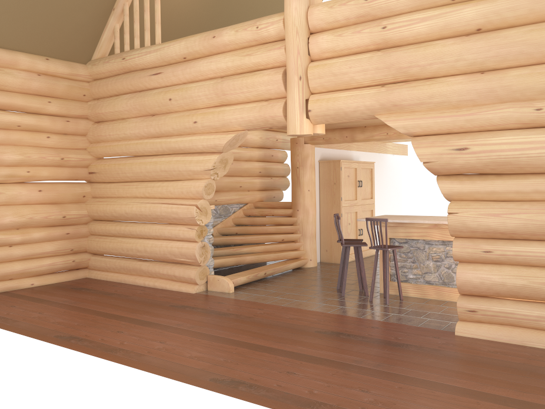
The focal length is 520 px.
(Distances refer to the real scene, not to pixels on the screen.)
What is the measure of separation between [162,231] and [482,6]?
6.30 metres

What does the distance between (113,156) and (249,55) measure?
3895 millimetres

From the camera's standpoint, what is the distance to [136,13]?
395 inches

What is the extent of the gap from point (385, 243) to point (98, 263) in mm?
5812

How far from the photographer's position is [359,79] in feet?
23.4

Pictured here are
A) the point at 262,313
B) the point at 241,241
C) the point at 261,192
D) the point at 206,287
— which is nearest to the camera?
the point at 262,313

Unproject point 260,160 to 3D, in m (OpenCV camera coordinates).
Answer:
(-0.29, -1.06, 12.62)

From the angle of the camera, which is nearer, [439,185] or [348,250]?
[439,185]

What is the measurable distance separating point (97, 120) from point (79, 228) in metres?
2.24

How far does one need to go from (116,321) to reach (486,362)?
478cm

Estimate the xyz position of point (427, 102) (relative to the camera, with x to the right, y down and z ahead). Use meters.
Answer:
(1.96, -1.29, 6.57)

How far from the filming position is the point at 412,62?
6.64m

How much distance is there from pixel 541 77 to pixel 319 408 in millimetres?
4291

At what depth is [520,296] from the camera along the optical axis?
6.04m

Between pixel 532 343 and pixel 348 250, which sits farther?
pixel 348 250

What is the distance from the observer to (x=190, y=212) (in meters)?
9.01

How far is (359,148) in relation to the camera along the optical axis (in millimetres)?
14044

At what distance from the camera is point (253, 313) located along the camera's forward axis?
7.57 meters

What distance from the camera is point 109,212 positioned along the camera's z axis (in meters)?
10.3

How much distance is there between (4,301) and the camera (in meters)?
8.73

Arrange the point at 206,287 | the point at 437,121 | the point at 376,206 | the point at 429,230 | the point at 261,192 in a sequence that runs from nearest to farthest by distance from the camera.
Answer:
1. the point at 437,121
2. the point at 429,230
3. the point at 206,287
4. the point at 261,192
5. the point at 376,206

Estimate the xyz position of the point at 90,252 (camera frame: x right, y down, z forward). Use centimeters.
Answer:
(-377, 99, 1087)

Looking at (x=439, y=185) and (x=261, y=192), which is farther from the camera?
(x=261, y=192)
